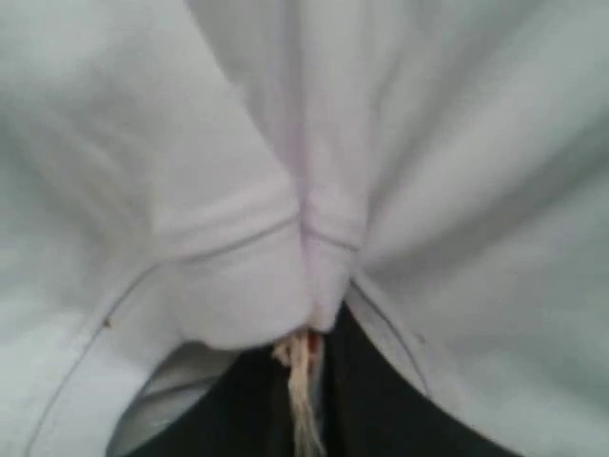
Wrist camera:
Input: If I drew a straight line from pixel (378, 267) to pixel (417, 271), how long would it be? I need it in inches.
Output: 0.4 in
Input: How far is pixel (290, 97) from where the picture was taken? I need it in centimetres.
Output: 11.0 cm
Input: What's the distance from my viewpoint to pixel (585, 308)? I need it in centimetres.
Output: 13.1 cm
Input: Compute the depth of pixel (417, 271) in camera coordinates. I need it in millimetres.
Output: 127 mm
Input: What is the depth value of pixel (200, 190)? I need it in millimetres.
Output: 112 mm
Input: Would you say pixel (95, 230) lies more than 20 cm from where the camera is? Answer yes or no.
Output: no
